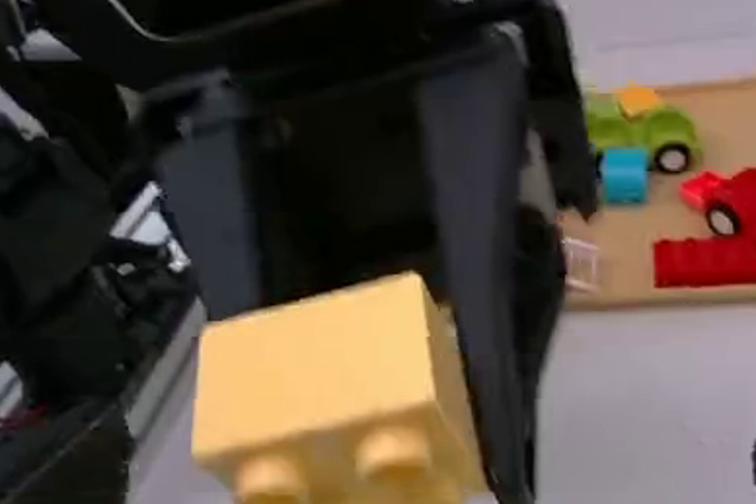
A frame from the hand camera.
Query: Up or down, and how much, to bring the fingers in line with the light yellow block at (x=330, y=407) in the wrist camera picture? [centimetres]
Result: It's 0.5 centimetres up.
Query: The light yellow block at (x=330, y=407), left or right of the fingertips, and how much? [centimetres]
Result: 1.4 centimetres left, approximately.
